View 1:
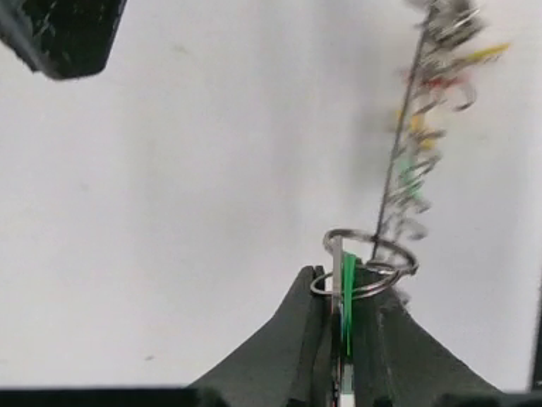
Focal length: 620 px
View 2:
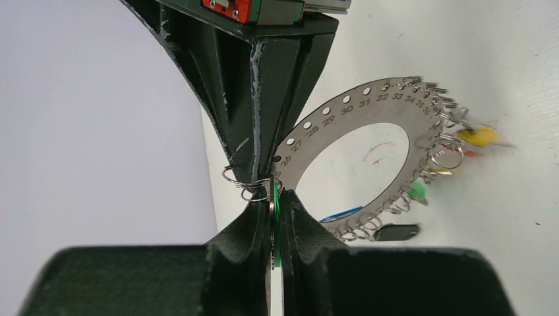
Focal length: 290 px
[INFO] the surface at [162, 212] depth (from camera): 598 mm
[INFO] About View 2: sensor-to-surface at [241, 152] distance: 143 mm
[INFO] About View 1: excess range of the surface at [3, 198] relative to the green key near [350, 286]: 356 mm
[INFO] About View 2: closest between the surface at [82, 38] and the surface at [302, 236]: the surface at [302, 236]
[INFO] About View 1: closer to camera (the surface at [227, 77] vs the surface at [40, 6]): the surface at [40, 6]
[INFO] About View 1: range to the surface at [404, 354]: 87 mm
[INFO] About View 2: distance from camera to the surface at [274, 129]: 131 mm
